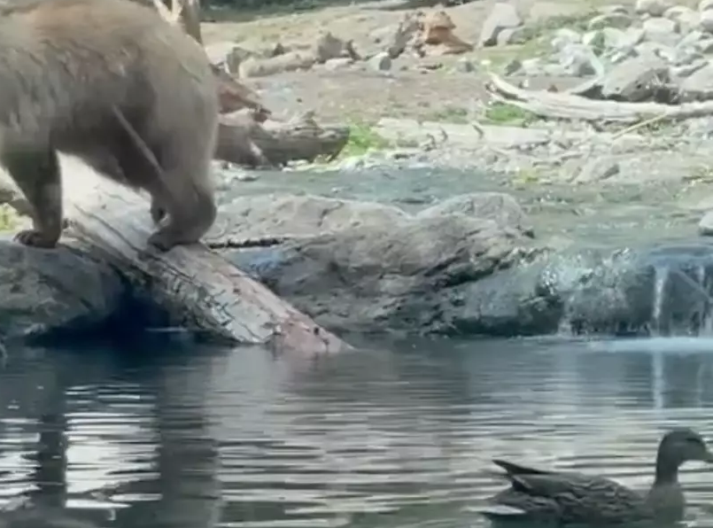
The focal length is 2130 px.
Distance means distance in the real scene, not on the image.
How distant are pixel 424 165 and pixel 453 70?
21.8 ft

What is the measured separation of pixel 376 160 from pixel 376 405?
10.3 m

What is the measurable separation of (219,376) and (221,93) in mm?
7116

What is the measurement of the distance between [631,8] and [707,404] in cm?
1995

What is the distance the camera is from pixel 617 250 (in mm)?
14184

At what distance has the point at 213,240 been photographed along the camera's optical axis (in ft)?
47.2

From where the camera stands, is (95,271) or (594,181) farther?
(594,181)

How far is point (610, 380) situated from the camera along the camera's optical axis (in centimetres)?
1087

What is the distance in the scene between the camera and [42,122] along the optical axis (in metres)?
11.4

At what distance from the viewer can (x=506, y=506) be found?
6.20 metres

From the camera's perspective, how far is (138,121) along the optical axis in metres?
12.0

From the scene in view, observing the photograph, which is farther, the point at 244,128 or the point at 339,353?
the point at 244,128

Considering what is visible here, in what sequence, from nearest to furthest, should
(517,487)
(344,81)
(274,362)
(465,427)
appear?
(517,487) → (465,427) → (274,362) → (344,81)

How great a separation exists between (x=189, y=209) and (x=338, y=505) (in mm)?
5812

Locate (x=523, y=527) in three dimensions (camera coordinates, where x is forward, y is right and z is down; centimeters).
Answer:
(600, 47, 74)

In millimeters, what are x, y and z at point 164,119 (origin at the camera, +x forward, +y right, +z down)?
(11926, -1076, -811)

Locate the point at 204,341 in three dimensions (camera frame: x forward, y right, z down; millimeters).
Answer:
(12617, -903, 459)

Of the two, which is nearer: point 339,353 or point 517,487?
point 517,487

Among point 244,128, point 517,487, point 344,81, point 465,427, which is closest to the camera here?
point 517,487

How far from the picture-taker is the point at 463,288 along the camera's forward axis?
1377 centimetres

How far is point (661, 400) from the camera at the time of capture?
981cm

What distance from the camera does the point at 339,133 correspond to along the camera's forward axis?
19.2m

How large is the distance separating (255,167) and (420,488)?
1182 cm
